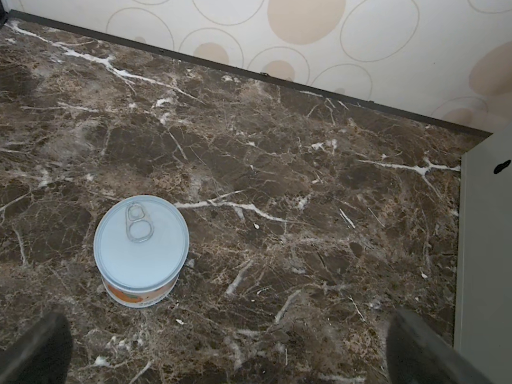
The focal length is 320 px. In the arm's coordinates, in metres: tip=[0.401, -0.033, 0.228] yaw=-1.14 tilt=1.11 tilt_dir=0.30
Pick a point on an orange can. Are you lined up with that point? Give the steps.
Orange can: pixel (141, 242)
Where the gripper would land if it went straight down: (160, 376)
Error right in the picture ≈ -0.030 m
Error up in the picture ≈ 0.082 m
Picture right, in the arm's axes = (cos(yaw), sin(yaw)) = (cos(-1.14), sin(-1.14)) = (0.418, -0.909)
Picture up, in the arm's axes = (-sin(yaw), cos(yaw)) = (0.909, 0.418)
Move = error right * picture right + error up * picture up = -0.030 * (0.418, -0.909) + 0.082 * (0.909, 0.418) = (0.062, 0.062) m
Target = tip + move = (0.401, -0.033) + (0.062, 0.062) = (0.463, 0.029) m
Length of the move = sqrt(0.062^2 + 0.062^2) = 0.088 m
Lined up (within 0.02 m)? 0.088 >= 0.02, so no
